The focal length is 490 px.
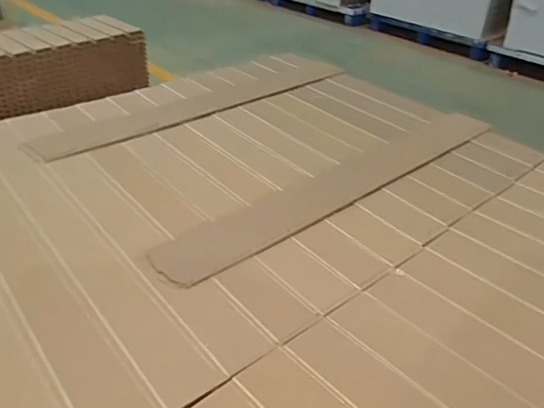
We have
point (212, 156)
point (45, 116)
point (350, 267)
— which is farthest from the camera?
point (45, 116)

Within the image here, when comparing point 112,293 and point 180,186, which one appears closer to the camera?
point 112,293

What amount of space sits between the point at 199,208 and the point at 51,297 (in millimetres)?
143

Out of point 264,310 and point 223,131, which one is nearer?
point 264,310

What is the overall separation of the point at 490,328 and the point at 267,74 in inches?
19.64

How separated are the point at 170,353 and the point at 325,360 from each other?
0.096 m

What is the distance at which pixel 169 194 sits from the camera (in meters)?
0.450

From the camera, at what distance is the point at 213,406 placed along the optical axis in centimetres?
27.5

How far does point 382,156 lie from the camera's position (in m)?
0.525

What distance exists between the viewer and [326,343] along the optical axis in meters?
0.318

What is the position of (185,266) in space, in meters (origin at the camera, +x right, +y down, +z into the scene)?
(-0.064, 0.047, 0.367)

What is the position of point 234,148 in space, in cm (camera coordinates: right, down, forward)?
(-4.0, -5.9, 52.5)

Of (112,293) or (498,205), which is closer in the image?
(112,293)

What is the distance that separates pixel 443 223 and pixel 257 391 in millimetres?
234

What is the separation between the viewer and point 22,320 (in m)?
0.313

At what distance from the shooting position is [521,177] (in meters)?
0.499

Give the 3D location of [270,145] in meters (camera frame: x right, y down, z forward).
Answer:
(-0.002, -0.063, 0.532)

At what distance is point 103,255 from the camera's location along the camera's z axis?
1.228 ft

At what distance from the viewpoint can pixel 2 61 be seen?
3.178 ft

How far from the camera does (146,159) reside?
1.632 ft

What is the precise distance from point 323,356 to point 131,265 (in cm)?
15.7

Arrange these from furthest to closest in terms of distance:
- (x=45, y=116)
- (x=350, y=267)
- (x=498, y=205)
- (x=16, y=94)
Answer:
(x=16, y=94), (x=45, y=116), (x=498, y=205), (x=350, y=267)

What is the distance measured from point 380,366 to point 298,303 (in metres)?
0.071
